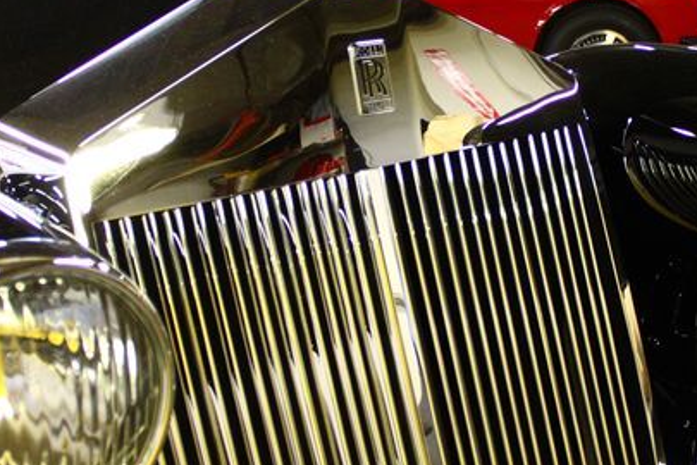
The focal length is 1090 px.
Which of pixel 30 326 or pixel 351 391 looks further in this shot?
pixel 351 391

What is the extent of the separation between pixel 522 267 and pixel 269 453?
38 cm

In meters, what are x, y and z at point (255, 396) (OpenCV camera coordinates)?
(-0.10, 0.18, 1.21)

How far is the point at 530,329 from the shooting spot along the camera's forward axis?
1.35 meters

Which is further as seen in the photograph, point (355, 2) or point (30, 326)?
point (355, 2)

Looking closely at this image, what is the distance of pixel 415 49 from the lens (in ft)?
4.50

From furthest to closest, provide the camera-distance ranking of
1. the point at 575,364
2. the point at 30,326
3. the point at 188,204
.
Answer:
the point at 575,364 → the point at 188,204 → the point at 30,326

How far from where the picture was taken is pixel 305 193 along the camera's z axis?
122 centimetres

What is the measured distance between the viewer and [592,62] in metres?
1.95

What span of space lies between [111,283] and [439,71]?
23.7 inches

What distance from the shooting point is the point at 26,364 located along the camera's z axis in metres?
0.94

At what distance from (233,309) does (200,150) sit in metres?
0.17

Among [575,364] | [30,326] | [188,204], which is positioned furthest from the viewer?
[575,364]

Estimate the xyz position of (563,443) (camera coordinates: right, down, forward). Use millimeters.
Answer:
(273, 267, 1388)

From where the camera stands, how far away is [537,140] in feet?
4.54

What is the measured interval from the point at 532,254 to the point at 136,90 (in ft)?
1.69

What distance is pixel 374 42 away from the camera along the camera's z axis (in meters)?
1.33

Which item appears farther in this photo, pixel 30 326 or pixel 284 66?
pixel 284 66

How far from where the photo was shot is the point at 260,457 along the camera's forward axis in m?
1.22

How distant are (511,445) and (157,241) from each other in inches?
19.7

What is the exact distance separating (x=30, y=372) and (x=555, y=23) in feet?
21.9

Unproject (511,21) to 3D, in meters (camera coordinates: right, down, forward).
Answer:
(1.09, -1.41, 7.19)

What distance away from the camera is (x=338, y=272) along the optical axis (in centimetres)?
123
